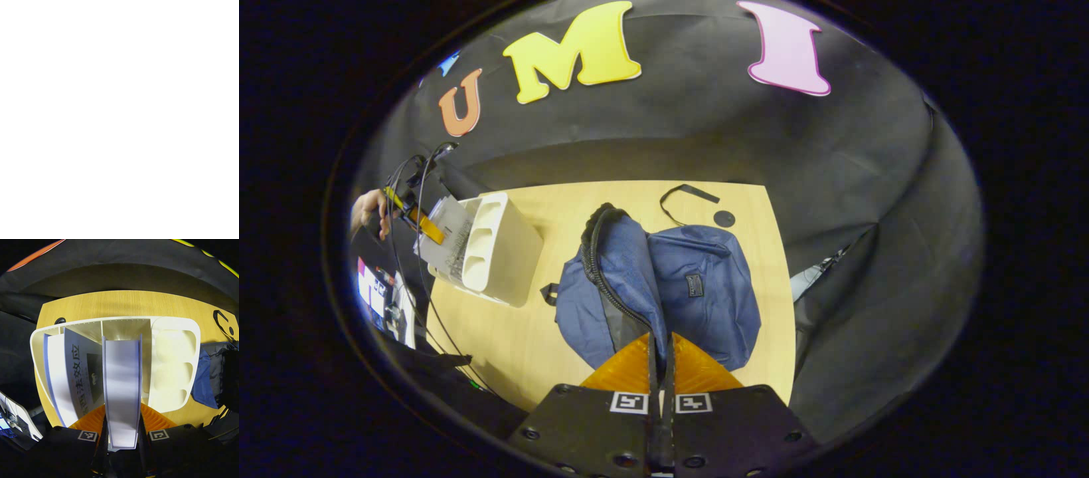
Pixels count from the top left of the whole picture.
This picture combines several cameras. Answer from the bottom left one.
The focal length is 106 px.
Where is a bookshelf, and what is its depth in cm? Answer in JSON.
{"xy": [174, 335], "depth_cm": 16.1}
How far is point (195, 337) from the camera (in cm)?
15.8
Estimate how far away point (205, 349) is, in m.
0.314
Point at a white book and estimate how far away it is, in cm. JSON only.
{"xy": [122, 384], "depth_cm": 10.3}
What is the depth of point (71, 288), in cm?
27.0
